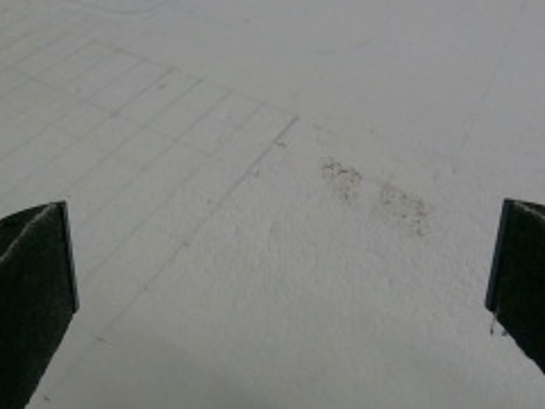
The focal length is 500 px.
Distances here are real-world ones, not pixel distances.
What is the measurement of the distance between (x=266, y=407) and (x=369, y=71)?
19.5cm

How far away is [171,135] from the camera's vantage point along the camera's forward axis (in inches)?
9.09

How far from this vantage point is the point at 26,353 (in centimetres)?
7.7

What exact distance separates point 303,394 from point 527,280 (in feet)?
0.268

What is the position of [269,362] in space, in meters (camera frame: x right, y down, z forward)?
(-0.001, 0.050, 0.157)

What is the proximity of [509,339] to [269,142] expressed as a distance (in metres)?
0.125

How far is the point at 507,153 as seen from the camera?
0.237 m

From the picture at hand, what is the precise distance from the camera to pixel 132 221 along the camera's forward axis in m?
0.193

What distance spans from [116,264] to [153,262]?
13 millimetres

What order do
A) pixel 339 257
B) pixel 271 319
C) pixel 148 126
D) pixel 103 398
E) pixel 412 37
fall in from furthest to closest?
pixel 412 37
pixel 148 126
pixel 339 257
pixel 271 319
pixel 103 398

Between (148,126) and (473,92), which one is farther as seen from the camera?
(473,92)

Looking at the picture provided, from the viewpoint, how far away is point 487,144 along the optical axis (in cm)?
24.1

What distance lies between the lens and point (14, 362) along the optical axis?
0.073 meters

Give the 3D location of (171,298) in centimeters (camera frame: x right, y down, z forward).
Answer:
(-3.6, 3.3, 17.0)

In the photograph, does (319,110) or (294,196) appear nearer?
(294,196)

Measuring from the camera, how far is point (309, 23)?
31.4cm

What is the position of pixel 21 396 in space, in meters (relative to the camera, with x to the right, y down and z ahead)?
(-0.040, 0.031, 0.075)

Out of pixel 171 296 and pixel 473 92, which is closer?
pixel 171 296

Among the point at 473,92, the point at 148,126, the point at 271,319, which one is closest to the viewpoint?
the point at 271,319

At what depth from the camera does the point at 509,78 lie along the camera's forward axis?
28.3 centimetres

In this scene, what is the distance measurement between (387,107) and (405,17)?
0.341 feet

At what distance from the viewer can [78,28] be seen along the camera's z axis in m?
0.297

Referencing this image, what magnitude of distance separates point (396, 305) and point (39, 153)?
0.165 meters
